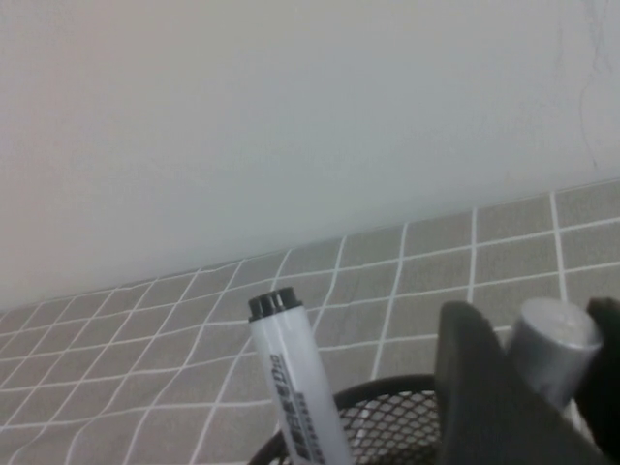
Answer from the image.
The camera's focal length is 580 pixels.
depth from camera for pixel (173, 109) It's 44.4 cm away.
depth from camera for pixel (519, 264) It's 35.2 cm away.
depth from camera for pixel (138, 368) It's 44.0 cm away.
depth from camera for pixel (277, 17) It's 38.3 cm away.
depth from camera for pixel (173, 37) It's 41.0 cm away.
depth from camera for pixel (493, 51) It's 36.2 cm away.
